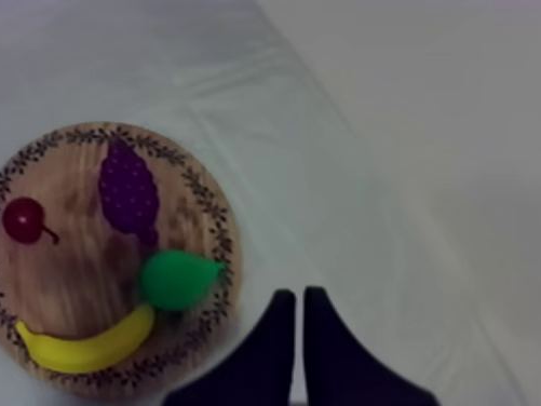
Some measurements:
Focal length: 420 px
Does the camera see point (253, 230) from a shorter distance than point (91, 283)? Answer yes or no. No
If I drew a straight line from point (253, 230) to point (91, 283), how long would it be? 19.7 cm
Guess how far point (39, 206) is from the lens. 39.2 cm
Which object has the greater depth, point (315, 124) or point (106, 293)? Point (315, 124)
what depth is point (491, 206) at 49.6 cm
